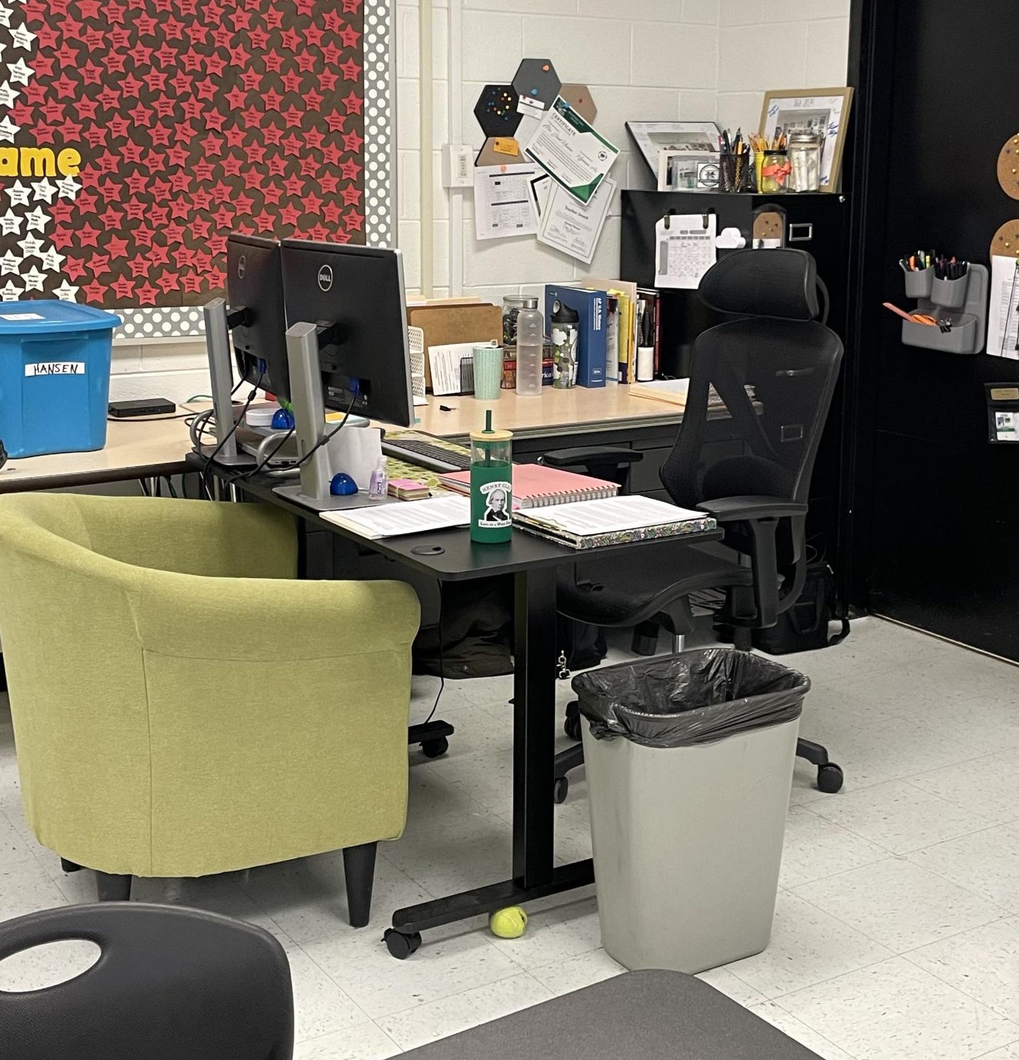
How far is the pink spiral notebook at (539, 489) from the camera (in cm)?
284.8
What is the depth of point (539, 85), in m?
4.359
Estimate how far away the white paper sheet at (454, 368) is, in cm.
412.1
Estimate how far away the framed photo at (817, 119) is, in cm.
428.5
